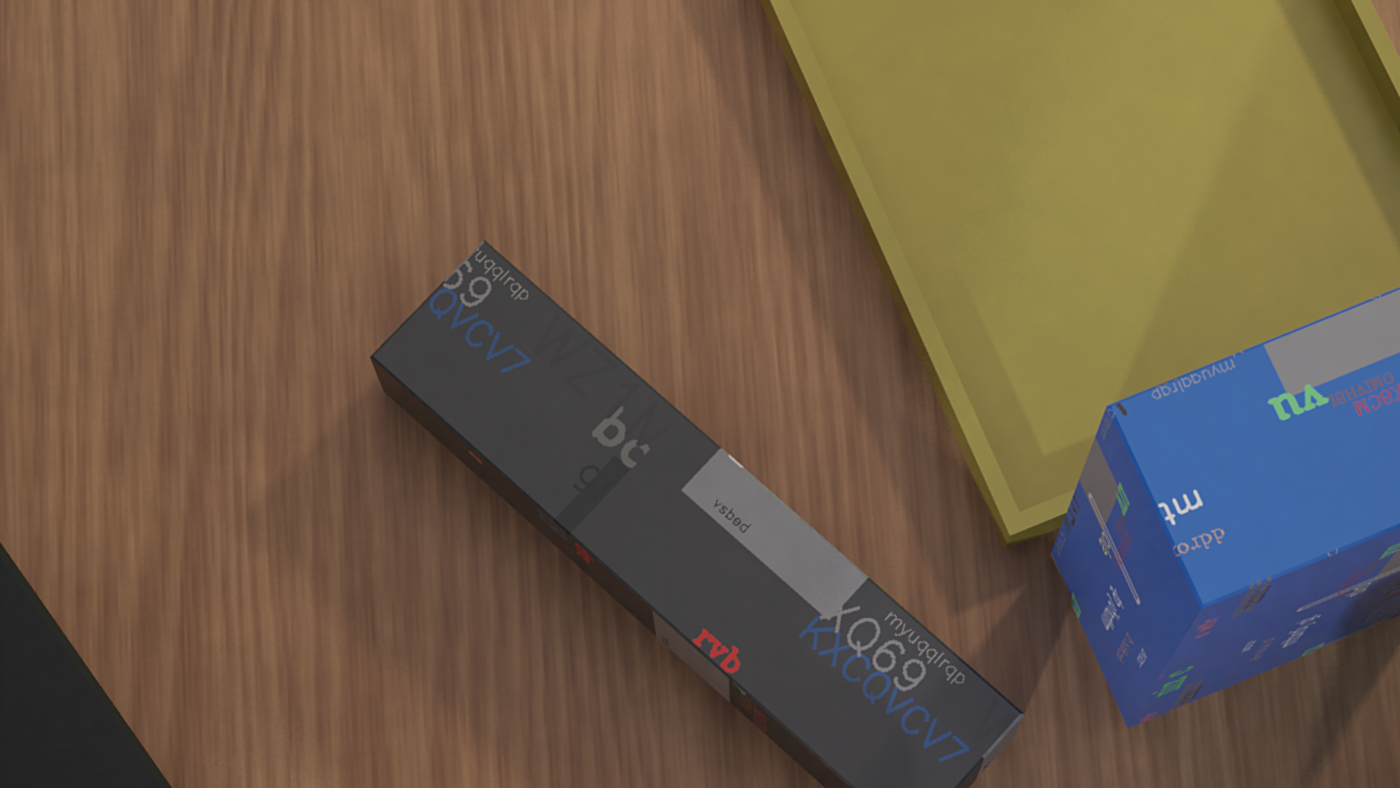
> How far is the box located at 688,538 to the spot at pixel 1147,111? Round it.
~20 cm
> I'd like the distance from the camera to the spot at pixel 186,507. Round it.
~97 cm
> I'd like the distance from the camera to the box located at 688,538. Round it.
~93 cm
